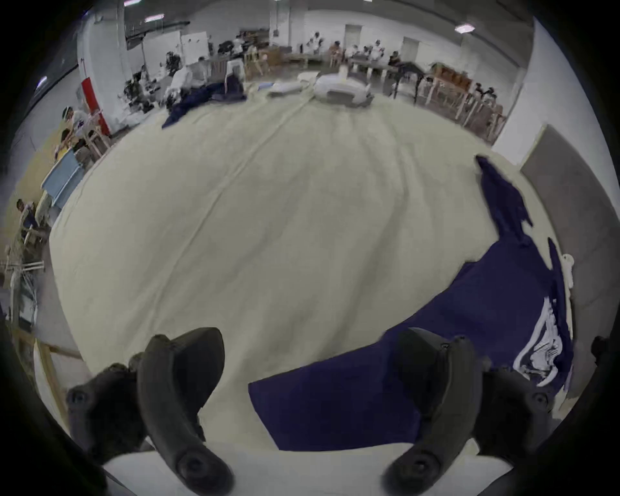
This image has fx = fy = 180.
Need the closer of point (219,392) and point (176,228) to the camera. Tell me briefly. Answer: Between point (219,392) and point (176,228), the one more in the foreground is point (219,392).
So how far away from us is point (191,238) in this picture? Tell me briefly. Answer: The z-distance from the camera to point (191,238) is 18.3 cm.
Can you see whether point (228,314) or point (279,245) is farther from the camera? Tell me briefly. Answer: Checking point (228,314) against point (279,245), the farther from the camera turns out to be point (279,245).
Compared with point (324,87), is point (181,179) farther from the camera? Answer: No.
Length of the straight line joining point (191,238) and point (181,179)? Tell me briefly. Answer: Between point (191,238) and point (181,179), the distance is 13.2 cm.
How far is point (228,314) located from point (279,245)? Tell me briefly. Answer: The Euclidean distance from point (228,314) to point (279,245) measures 8.3 cm.
